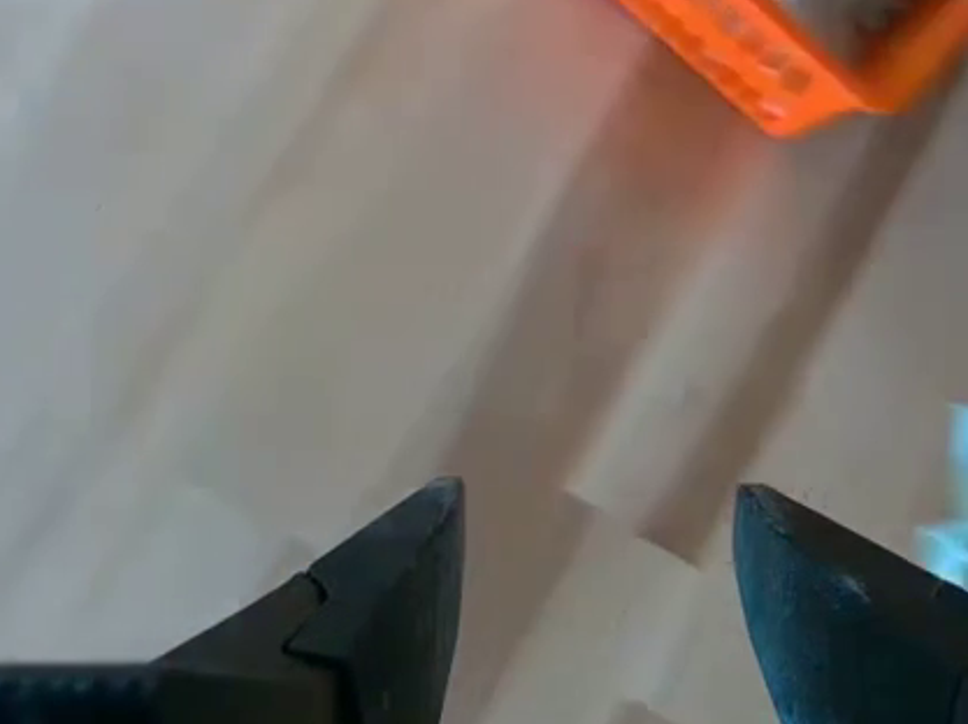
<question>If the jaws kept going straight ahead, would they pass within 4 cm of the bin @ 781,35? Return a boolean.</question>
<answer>False</answer>
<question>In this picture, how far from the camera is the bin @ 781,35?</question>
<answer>16.6 cm</answer>
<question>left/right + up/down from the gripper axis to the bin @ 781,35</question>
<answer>Right by 4.3 cm; up by 7.3 cm</answer>
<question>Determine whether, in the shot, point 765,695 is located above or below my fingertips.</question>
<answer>Below</answer>
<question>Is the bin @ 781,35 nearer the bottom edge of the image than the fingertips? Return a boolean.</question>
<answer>False</answer>
